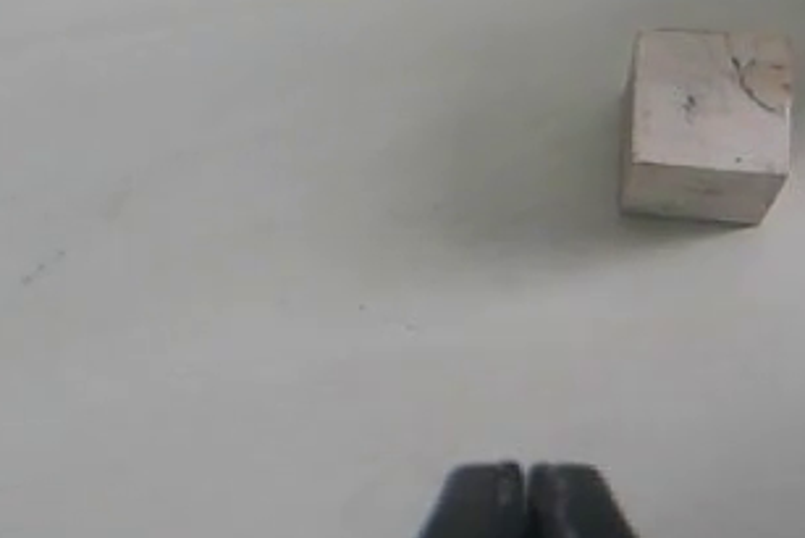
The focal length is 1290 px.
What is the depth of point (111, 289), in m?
0.35
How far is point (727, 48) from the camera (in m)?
0.33
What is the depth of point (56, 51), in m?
0.38
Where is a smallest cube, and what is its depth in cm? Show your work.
Location: (704, 156)
Opposite edges: (704, 218), (712, 31)
Apparent span = sqrt((712 - 704)^2 + (218 - 31)^2) = 187 px
Actual span ≈ 4.9 cm
Depth = focal length * actual span / apparent span = 1290 * 4.9 / 187 = 33.8 cm
